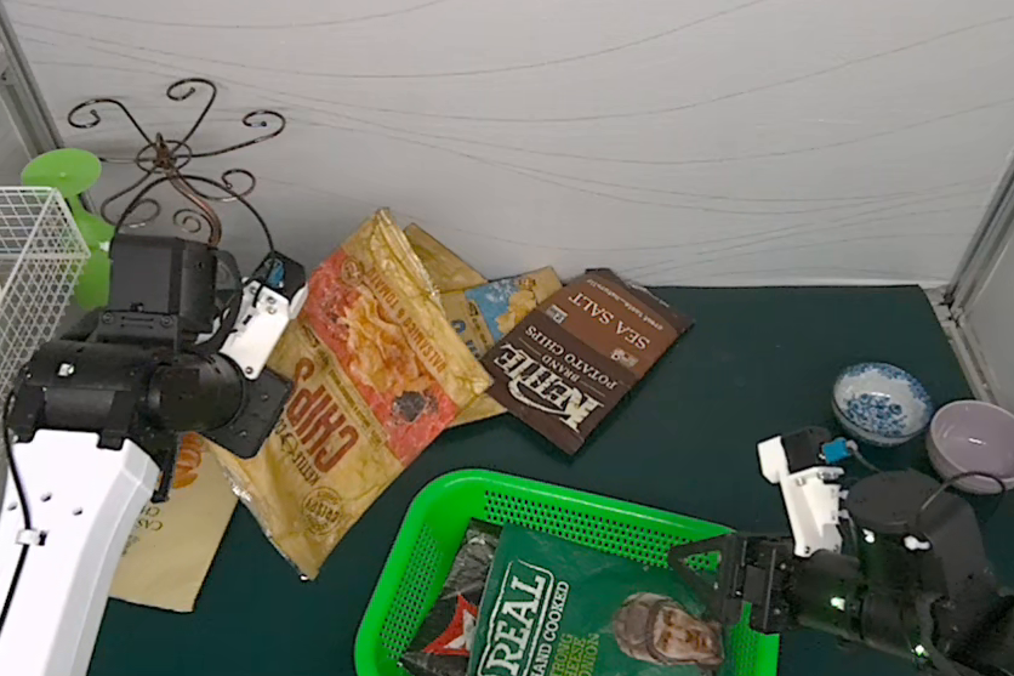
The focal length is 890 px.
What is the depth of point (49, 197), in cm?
76.1
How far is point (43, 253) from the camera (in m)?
0.744
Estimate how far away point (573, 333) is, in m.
1.173
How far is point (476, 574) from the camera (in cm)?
94.2
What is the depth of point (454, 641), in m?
0.892
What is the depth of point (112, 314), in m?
0.543
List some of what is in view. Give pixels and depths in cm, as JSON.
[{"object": "green Real chips bag", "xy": [621, 643], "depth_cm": 87.3}, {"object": "black red Krax chips bag", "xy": [444, 659], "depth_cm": 87.1}, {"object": "red white chips bag", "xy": [169, 539], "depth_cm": 98.4}, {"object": "brown Kettle sea salt bag", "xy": [573, 359], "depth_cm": 113.9}, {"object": "green plastic basket", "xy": [620, 635], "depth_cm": 88.0}, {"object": "green plastic goblet", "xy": [67, 172], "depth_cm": 88.2}]
